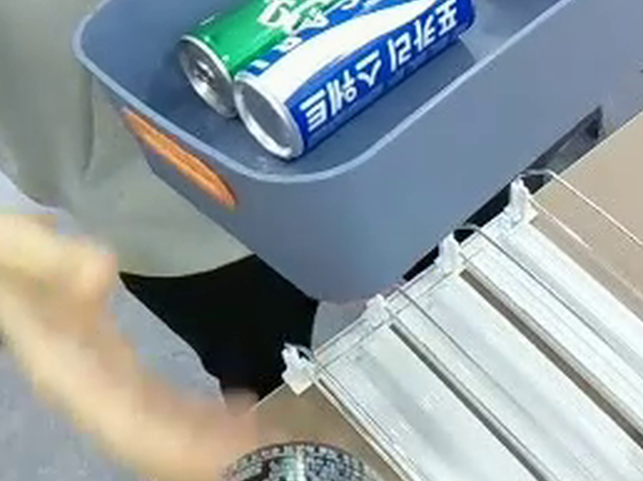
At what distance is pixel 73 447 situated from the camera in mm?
1623

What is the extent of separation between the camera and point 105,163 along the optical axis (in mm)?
649

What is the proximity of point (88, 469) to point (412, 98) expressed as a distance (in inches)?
51.32

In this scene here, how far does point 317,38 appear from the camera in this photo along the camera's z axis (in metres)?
0.463

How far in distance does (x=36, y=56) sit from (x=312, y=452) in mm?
443

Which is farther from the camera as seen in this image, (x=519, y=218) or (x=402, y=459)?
(x=519, y=218)

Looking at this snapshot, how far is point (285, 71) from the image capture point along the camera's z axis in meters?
0.449

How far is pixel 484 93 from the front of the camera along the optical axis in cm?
39.2

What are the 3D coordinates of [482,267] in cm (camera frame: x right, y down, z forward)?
(12.4, 2.0, 68.8)

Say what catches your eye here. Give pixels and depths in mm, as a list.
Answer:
- blue-and-white can (360, 48): 461 mm
- green can (267, 6): 488 mm

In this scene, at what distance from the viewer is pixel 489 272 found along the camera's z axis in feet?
2.247

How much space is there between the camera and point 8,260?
35.8 cm

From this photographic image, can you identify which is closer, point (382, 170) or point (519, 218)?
point (382, 170)

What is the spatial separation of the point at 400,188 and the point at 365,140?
9.3 cm

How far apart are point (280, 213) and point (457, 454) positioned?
291 mm

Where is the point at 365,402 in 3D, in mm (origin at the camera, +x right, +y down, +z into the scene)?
(31, 115, 634)

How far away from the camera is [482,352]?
0.646 m

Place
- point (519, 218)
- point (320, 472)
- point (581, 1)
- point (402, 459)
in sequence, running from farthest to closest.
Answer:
point (519, 218) > point (402, 459) > point (581, 1) > point (320, 472)
